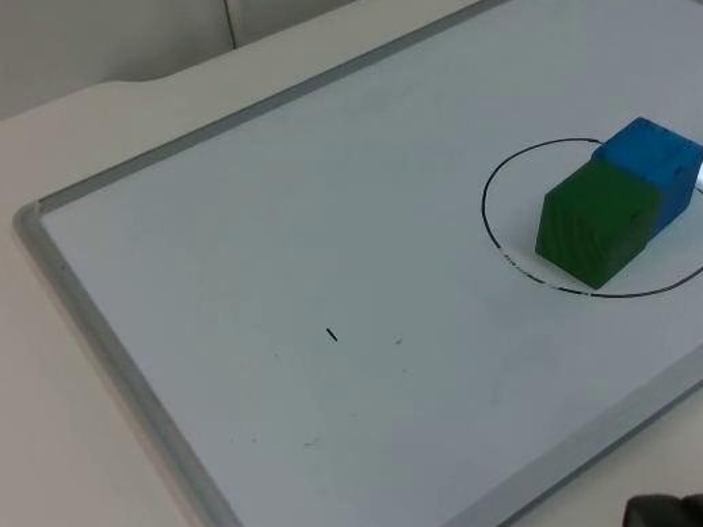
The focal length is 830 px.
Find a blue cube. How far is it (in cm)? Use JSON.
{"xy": [653, 165], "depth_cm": 50.4}
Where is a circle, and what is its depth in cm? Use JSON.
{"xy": [489, 212], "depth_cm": 56.5}
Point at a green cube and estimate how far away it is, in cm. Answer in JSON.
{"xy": [595, 225], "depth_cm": 48.2}
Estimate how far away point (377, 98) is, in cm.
66.3
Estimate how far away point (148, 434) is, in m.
0.47
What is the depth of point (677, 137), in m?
0.52
